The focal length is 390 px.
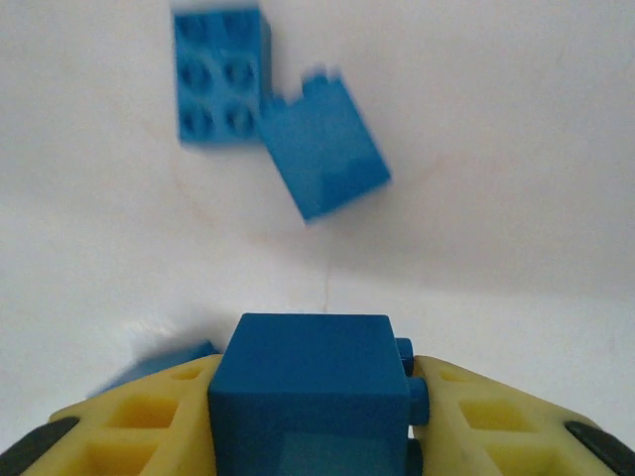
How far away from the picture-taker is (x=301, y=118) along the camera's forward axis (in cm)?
12.4

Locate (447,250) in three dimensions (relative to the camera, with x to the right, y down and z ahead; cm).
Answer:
(5.2, 0.5, 15.4)

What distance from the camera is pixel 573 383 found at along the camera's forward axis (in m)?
0.154

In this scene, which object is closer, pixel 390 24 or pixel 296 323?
pixel 296 323

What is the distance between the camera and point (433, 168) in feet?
0.497

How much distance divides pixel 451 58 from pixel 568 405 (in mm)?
145

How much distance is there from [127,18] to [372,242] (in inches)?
5.38

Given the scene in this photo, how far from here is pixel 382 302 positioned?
0.524ft

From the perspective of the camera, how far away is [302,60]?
153 mm

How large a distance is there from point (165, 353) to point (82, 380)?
0.045 metres

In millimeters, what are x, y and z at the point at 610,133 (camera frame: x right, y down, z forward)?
(109, -39, 142)

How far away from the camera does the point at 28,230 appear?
0.576 feet

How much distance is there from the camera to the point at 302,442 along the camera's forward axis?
7.6 cm

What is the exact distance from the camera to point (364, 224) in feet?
0.515

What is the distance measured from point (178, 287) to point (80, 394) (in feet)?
0.243

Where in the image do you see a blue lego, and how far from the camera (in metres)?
(308,392), 0.074 metres

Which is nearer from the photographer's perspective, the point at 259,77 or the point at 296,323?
the point at 296,323

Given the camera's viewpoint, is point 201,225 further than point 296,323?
Yes
